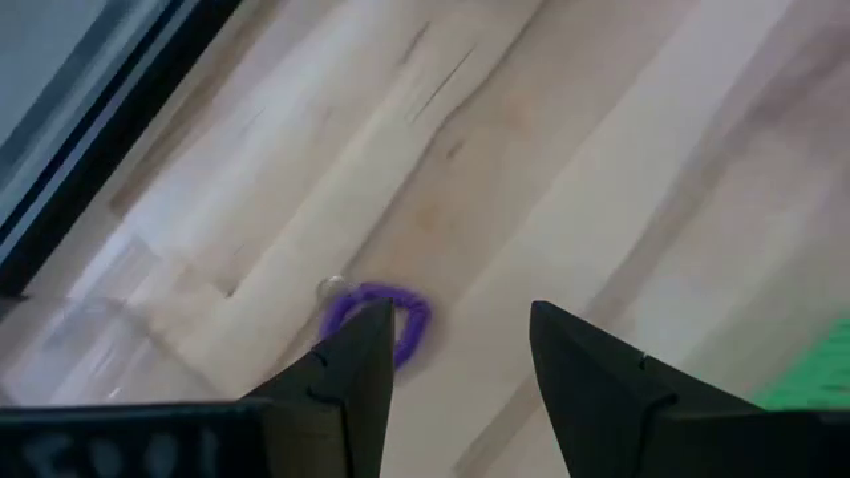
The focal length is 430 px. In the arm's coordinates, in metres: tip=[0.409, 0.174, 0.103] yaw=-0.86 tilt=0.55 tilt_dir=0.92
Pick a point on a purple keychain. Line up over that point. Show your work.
Purple keychain: at (415, 300)
Going straight down, the gripper lands at: (476, 320)
Offset right in the image ~ -0.028 m
Offset up in the image ~ 0.009 m
Image right, in the arm's axes = (cos(yaw), sin(yaw)) = (cos(-0.86), sin(-0.86)) = (0.652, -0.758)
Image up, in the arm's axes = (-sin(yaw), cos(yaw)) = (0.758, 0.652)
Move = offset right * image right + offset up * image up = -0.028 * (0.652, -0.758) + 0.009 * (0.758, 0.652) = (-0.011, 0.027) m
New position = tip + move = (0.409, 0.174) + (-0.011, 0.027) = (0.398, 0.201) m
Distance to move = sqrt((-0.011)**2 + 0.027**2) = 0.029 m
Already lined up (within 0.02 m)? 0.029 >= 0.02, so no
